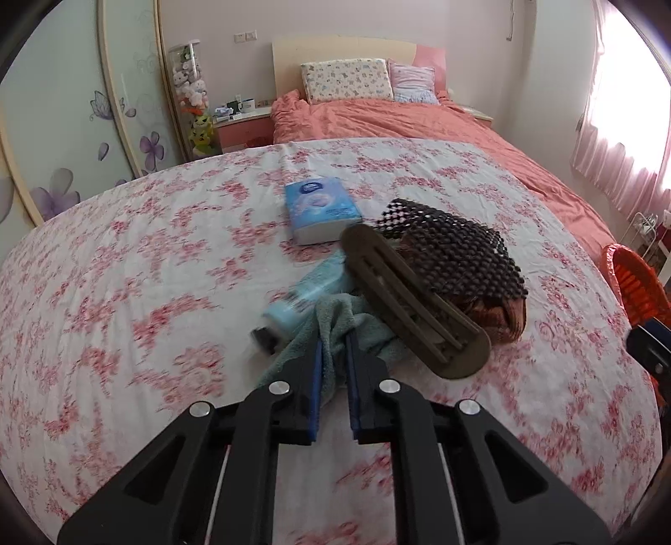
Query: What's the range from the camera to the spot at (x=378, y=413)? Report lengths in cm. Return JSON.
Result: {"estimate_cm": 6.9}
Query: What's the z-distance of the spot at (x=197, y=364) from the camera? Report lengths in cm. Return JSON.
Result: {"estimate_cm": 13.4}
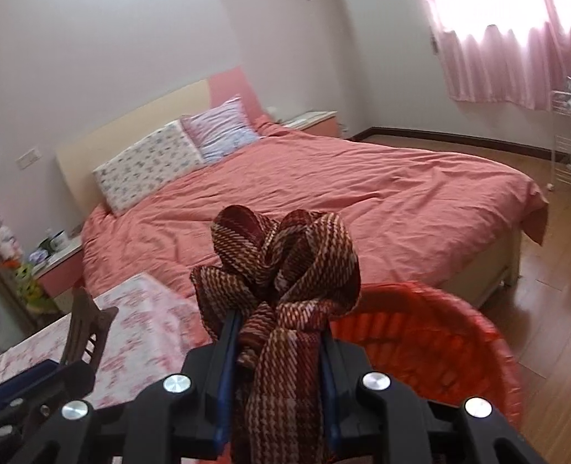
Query: What's the range from the camera to the spot at (x=142, y=261)? Report lengths in cm. Return JSON.
Result: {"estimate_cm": 124.6}
Query: What's the z-distance of the spot at (x=116, y=30) from the camera? Report lengths in cm. Return JSON.
Result: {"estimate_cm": 189.2}
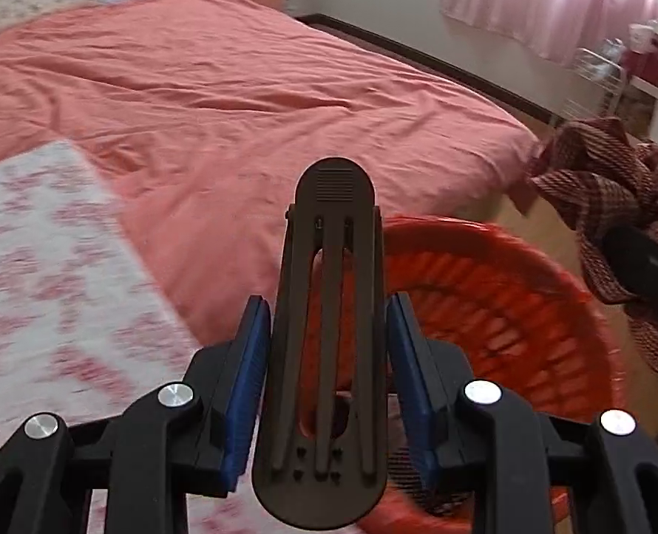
Query: What's the range from the camera to the spot at (x=518, y=283)? Report lengths in cm. Return JSON.
Result: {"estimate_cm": 39.7}
Query: What's the z-distance of the spot at (x=359, y=25) from the camera? Report lengths in cm. Return JSON.
Result: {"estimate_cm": 277.8}
